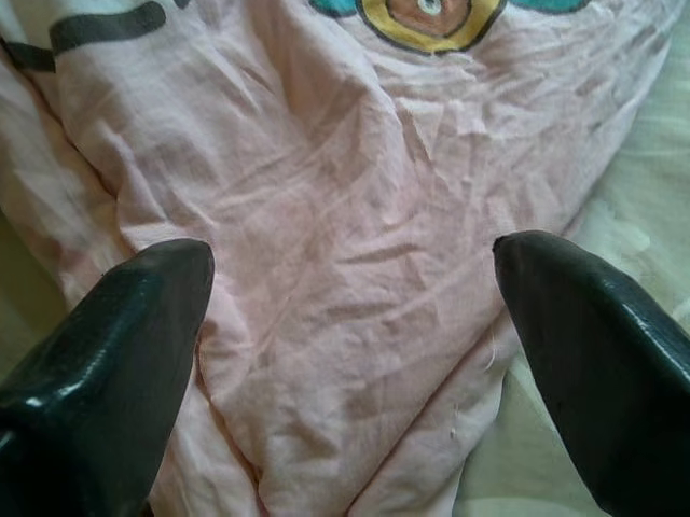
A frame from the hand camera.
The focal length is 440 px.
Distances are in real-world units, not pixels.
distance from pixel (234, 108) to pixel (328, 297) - 9.8 centimetres.
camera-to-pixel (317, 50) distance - 19.8 centimetres.
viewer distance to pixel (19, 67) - 16.9 centimetres.
